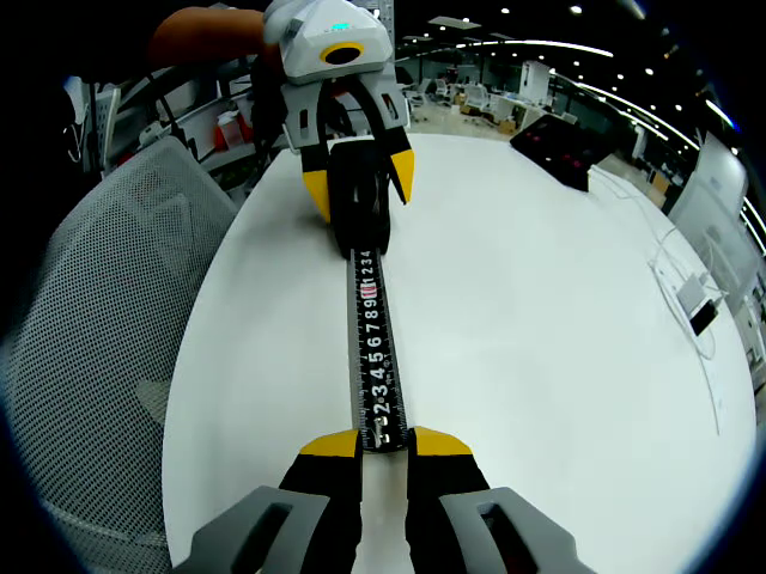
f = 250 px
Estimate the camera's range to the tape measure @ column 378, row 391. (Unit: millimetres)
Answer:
about 129 mm
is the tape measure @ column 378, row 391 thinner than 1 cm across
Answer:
no
